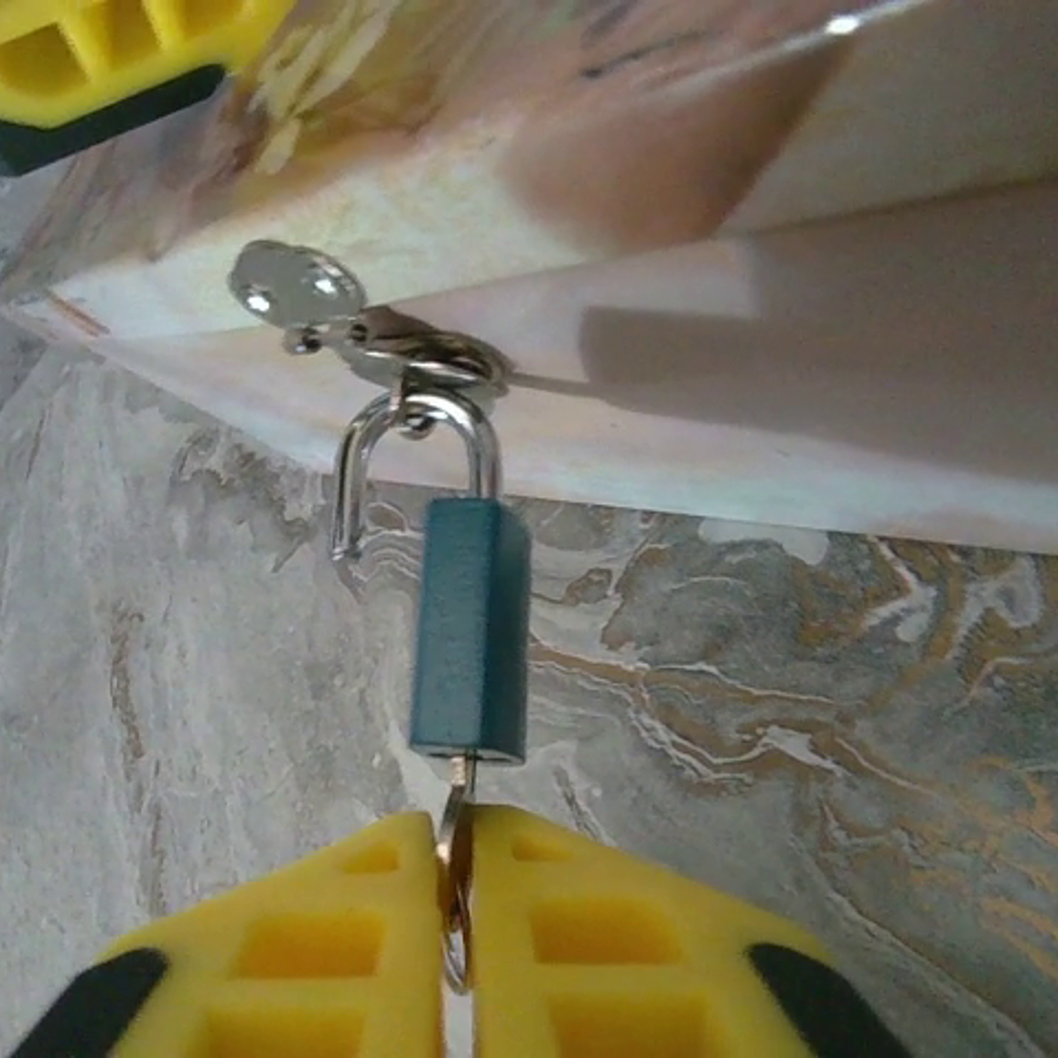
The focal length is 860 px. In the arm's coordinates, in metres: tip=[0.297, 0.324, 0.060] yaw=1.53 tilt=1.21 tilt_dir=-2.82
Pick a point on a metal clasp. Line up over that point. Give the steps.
Metal clasp: at (402, 353)
Spot straight below the gripper: (668, 913)
Offset right in the picture ≈ 0.014 m (as if seen from straight overhead; perspective puts the point's pixel left of the landing spot)
Offset up in the picture ≈ 0.052 m
Picture right, in the arm's axes = (cos(yaw), sin(yaw)) = (cos(1.53), sin(1.53)) = (0.041, 0.999)
Picture up, in the arm's axes = (-sin(yaw), cos(yaw)) = (-0.999, 0.041)
Move = offset right × picture right + offset up × picture up = 0.014 × (0.041, 0.999) + 0.052 × (-0.999, 0.041) = (-0.051, 0.016) m
Target = tip + move = (0.297, 0.324) + (-0.051, 0.016) = (0.246, 0.340) m
Length of the move = √((-0.051)² + 0.016²) = 0.053 m
Lined up to begin with (within 0.02 m)? 0.053 ≥ 0.02, so no
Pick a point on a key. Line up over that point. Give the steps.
Key: at (459, 790)
Spot straight below the gripper: (668, 913)
Offset right in the picture ≈ 0.006 m (as if seen from straight overhead; perspective puts the point's pixel left of the landing spot)
Offset up in the picture ≈ 0.004 m
Picture right, in the arm's axes = (cos(yaw), sin(yaw)) = (cos(1.53), sin(1.53)) = (0.041, 0.999)
Picture up, in the arm's axes = (-sin(yaw), cos(yaw)) = (-0.999, 0.041)
Move = offset right × picture right + offset up × picture up = 0.006 × (0.041, 0.999) + 0.004 × (-0.999, 0.041) = (-0.004, 0.006) m
Target = tip + move = (0.297, 0.324) + (-0.004, 0.006) = (0.293, 0.330) m
Length of the move = √((-0.004)² + 0.006²) = 0.007 m
Lined up to begin with (within 0.02 m)? 0.007 < 0.02, so yes
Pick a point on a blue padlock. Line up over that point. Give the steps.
Blue padlock: at (472, 631)
Spot straight below the gripper: (668, 913)
Offset right in the picture ≈ 0.016 m (as if seen from straight overhead; perspective puts the point's pixel left of the landing spot)
Offset up in the picture ≈ 0.015 m
Picture right, in the arm's axes = (cos(yaw), sin(yaw)) = (cos(1.53), sin(1.53)) = (0.041, 0.999)
Picture up, in the arm's axes = (-sin(yaw), cos(yaw)) = (-0.999, 0.041)
Move = offset right × picture right + offset up × picture up = 0.016 × (0.041, 0.999) + 0.015 × (-0.999, 0.041) = (-0.014, 0.017) m
Target = tip + move = (0.297, 0.324) + (-0.014, 0.017) = (0.283, 0.341) m
Length of the move = √((-0.014)² + 0.017²) = 0.022 m
Lined up to begin with (within 0.02 m)? 0.022 ≥ 0.02, so no
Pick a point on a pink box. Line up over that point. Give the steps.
Pink box: at (889, 375)
Spot straight below the gripper: (668, 913)
Offset right in the picture ≈ 0.057 m
Offset up in the picture ≈ 0.030 m
Picture right, in the arm's axes = (cos(yaw), sin(yaw)) = (cos(1.53), sin(1.53)) = (0.041, 0.999)
Picture up, in the arm's axes = (-sin(yaw), cos(yaw)) = (-0.999, 0.041)
Move = offset right × picture right + offset up × picture up = 0.057 × (0.041, 0.999) + 0.030 × (-0.999, 0.041) = (-0.028, 0.058) m
Target = tip + move = (0.297, 0.324) + (-0.028, 0.058) = (0.269, 0.382) m
Length of the move = √((-0.028)² + 0.058²) = 0.064 m
Lined up to begin with (within 0.02 m)? 0.064 ≥ 0.02, so no
